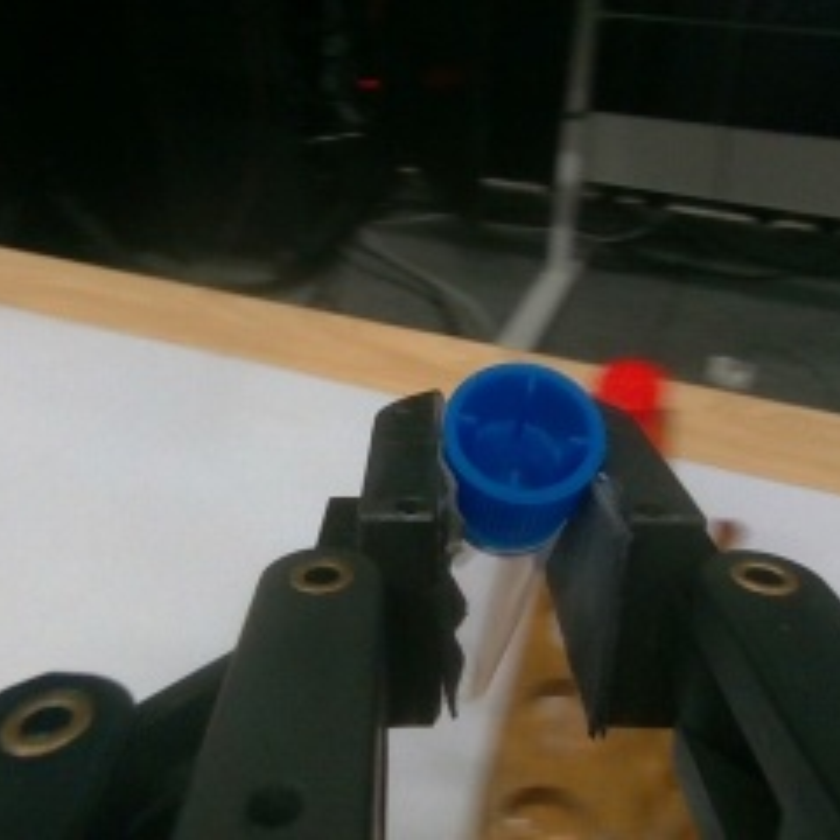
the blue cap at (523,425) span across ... 0.018 m
